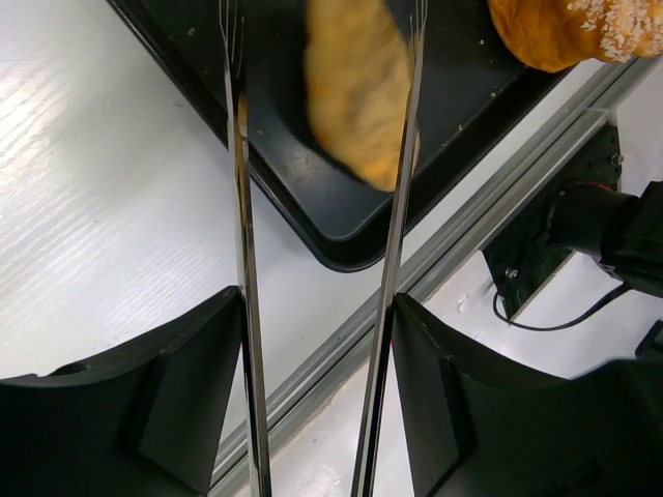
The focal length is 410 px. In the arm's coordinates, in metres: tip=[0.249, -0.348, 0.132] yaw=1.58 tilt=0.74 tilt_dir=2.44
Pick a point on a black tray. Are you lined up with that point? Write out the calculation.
Black tray: at (478, 90)
Where the gripper would land if lowered straight down: (223, 222)
Gap right in the image ≈ 0.203 m
Gap up in the image ≈ 0.078 m
Image right, in the arm's axes = (cos(yaw), sin(yaw)) = (cos(1.58), sin(1.58)) = (-0.009, 1.000)
Image up, in the arm's axes = (-sin(yaw), cos(yaw)) = (-1.000, -0.009)
Move = gap right × image right + gap up × image up = 0.203 × (-0.009, 1.000) + 0.078 × (-1.000, -0.009) = (-0.080, 0.202) m
Target = tip + move = (0.249, -0.348) + (-0.080, 0.202) = (0.169, -0.146) m
Distance to move = √((-0.080)² + 0.202²) = 0.217 m
Lined up (within 0.02 m)? 0.217 ≥ 0.02, so no
